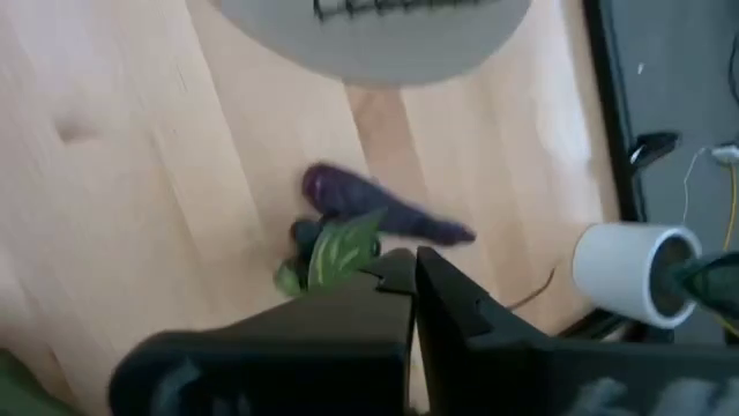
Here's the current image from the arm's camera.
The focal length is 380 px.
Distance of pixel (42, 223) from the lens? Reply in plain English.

The camera is 21.7 cm from pixel (42, 223).

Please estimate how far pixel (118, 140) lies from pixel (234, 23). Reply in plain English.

I'd say 10.9 cm.

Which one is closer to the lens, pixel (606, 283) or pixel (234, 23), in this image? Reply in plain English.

Pixel (234, 23) sits closer.

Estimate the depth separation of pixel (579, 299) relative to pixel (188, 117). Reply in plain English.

I'd say 16.0 cm.

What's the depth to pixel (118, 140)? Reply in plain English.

23.0 cm.

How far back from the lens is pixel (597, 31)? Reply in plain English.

39.4 cm or so.

